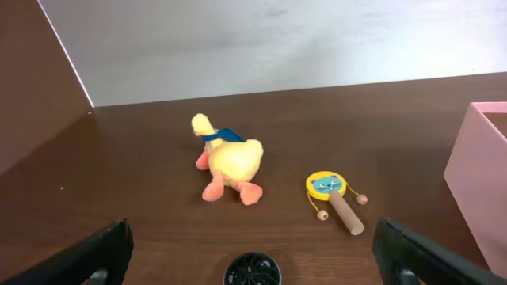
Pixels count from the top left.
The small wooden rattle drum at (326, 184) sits 12.8 inches from the camera.
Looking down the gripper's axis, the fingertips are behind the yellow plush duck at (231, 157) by 8.7 inches.
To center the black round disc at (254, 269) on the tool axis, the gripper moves 0.0 inches to the right and 5.3 inches down.
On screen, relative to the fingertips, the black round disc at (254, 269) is lower.
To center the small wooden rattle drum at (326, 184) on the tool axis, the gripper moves 3.6 inches to the right and 4.7 inches down.
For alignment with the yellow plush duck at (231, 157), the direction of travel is left.
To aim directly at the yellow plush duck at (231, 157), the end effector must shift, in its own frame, down.
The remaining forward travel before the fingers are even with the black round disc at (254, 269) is 3.5 inches.
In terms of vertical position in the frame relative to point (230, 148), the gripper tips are further down.
